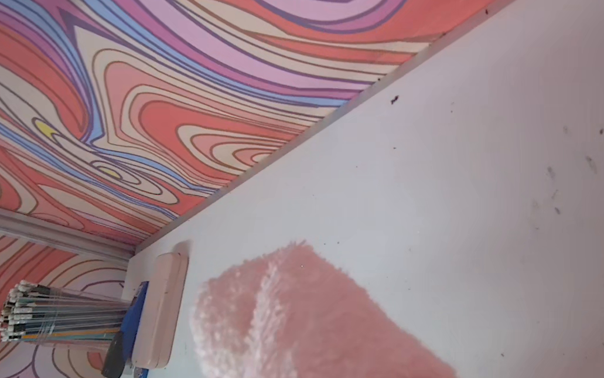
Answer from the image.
depth of the spot at pixel (89,255): 880 millimeters
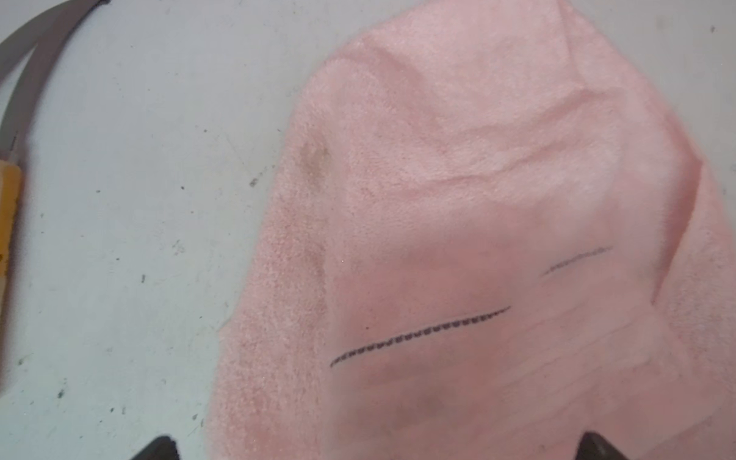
depth of the spot at pixel (207,295): 221 millimeters
